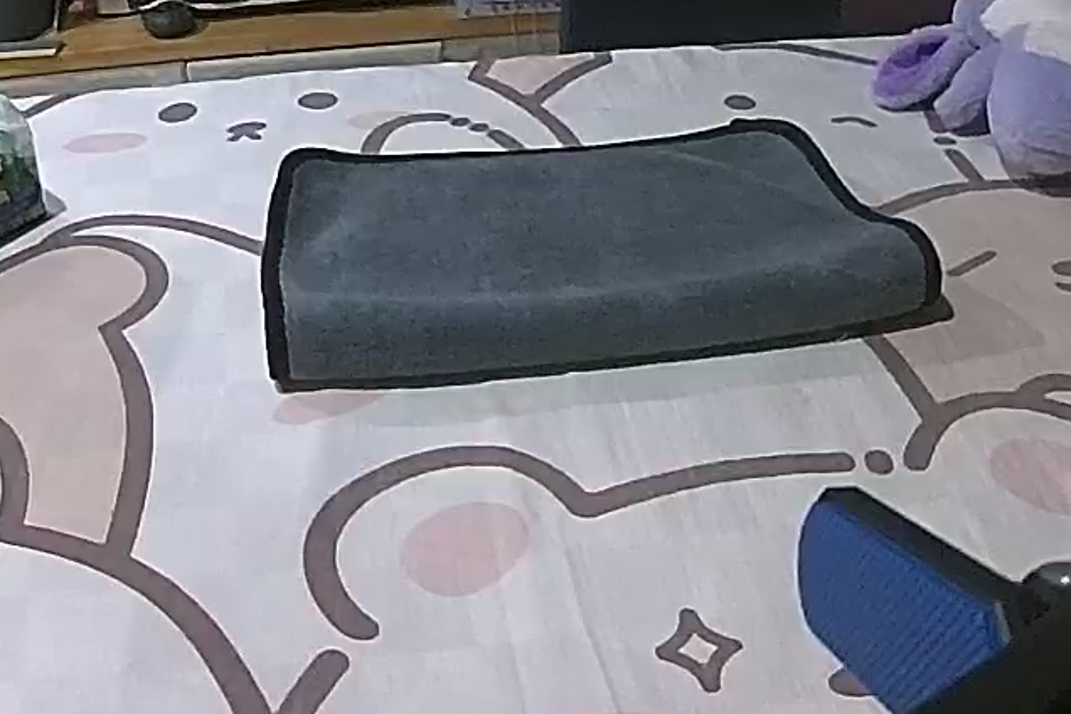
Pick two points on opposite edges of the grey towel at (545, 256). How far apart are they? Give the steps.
Actual span ≈ 30.0 cm
Endpoints: (261, 275), (923, 232)
Span in the image = sqrt((923 - 261)^2 + (275 - 232)^2) = 663 px
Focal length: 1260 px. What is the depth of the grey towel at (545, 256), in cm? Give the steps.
Depth = focal length * actual span / span in the image = 1260 * 30.0 / 663 = 57.0 cm
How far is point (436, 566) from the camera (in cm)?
41.8
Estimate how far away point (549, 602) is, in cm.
40.1
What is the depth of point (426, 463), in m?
0.47
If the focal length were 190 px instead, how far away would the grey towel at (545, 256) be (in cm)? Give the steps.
Depth = focal length * actual span / span in the image = 190 * 30.0 / 663 = 8.6 cm
